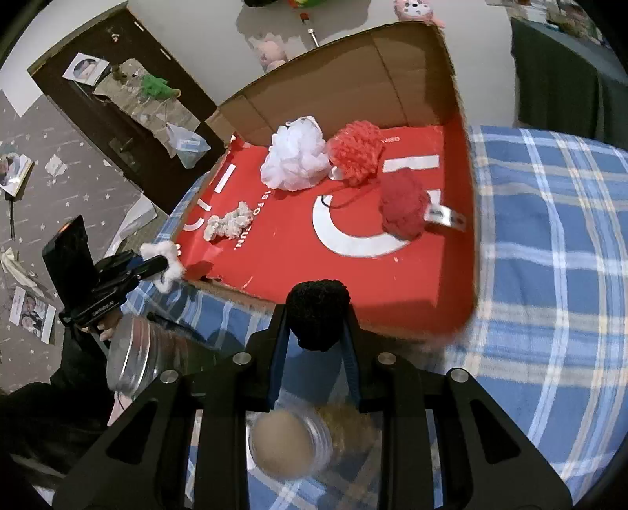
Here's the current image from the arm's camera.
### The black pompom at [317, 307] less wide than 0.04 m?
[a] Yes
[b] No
a

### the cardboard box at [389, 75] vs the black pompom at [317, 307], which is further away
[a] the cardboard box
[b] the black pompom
a

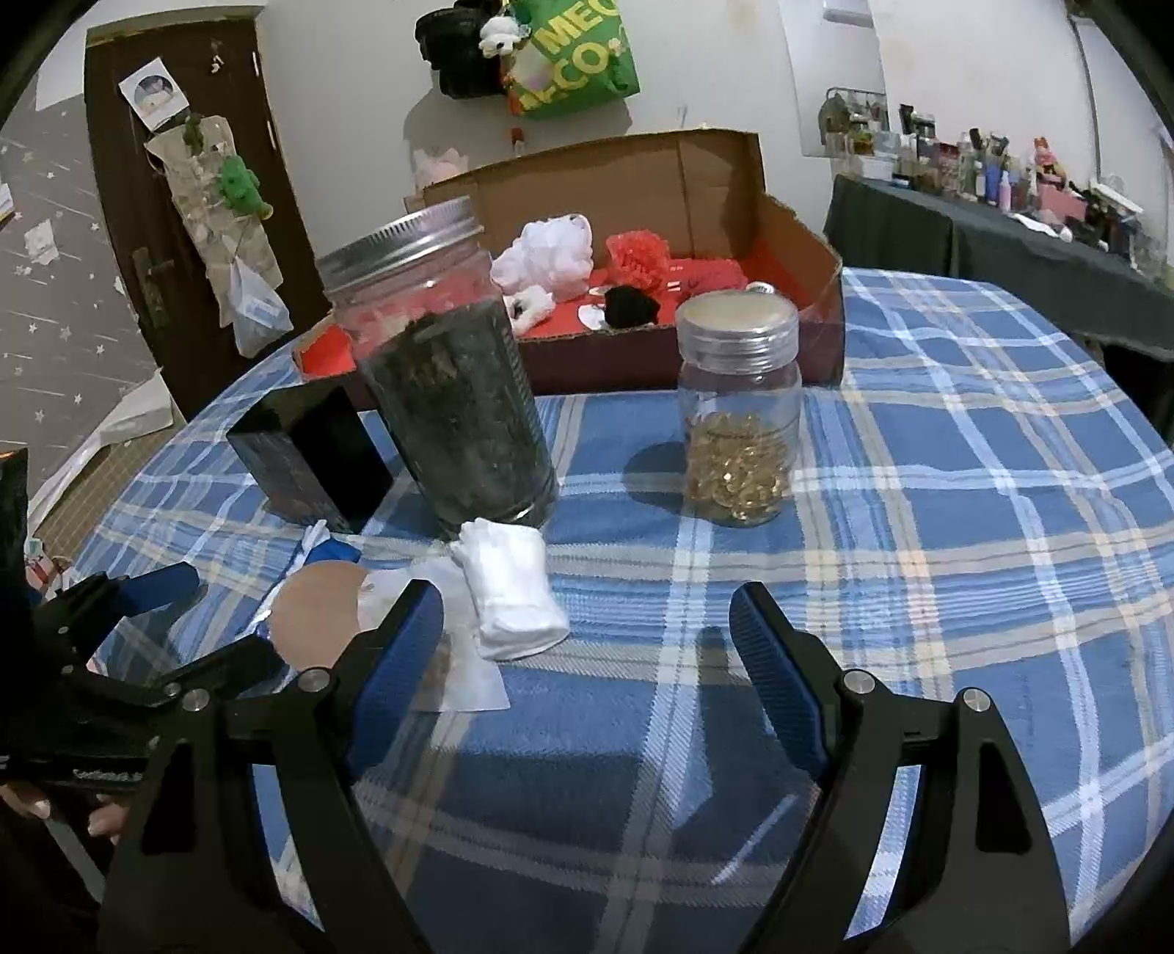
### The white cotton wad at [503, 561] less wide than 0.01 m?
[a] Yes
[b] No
b

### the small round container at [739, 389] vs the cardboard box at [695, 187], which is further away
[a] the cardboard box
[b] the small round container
a

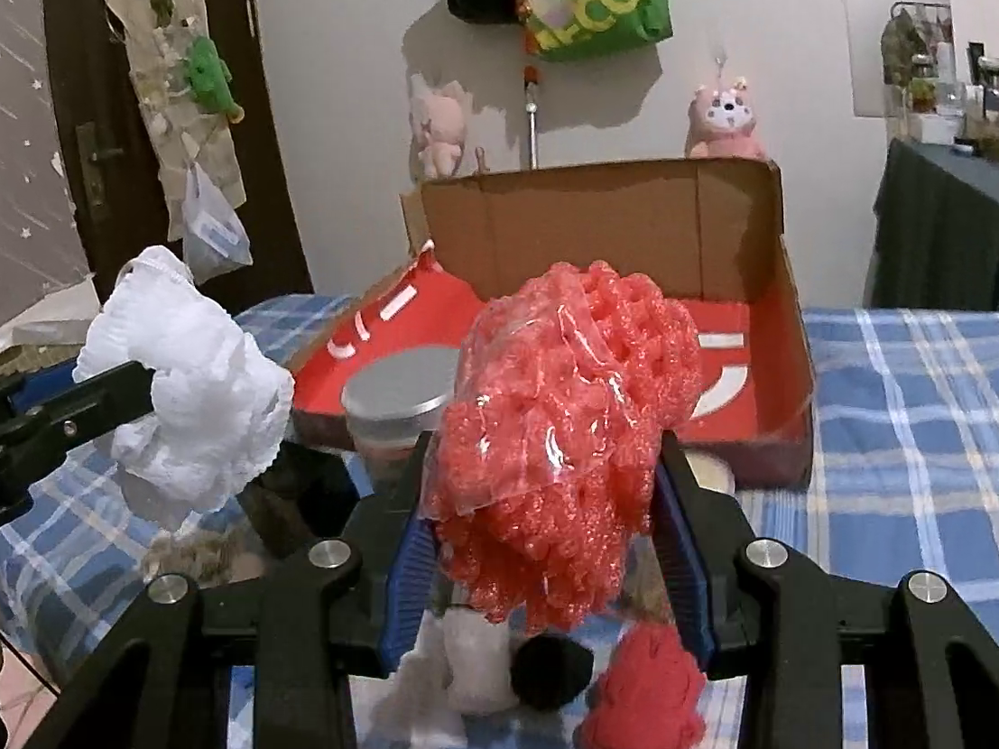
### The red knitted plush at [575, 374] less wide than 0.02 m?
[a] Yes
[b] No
b

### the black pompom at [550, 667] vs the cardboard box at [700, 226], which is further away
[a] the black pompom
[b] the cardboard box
b

